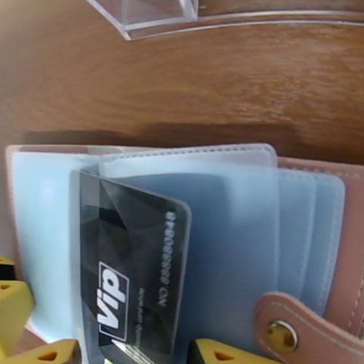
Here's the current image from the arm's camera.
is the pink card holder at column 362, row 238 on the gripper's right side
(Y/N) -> Y
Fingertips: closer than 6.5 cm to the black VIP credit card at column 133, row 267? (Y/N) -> Y
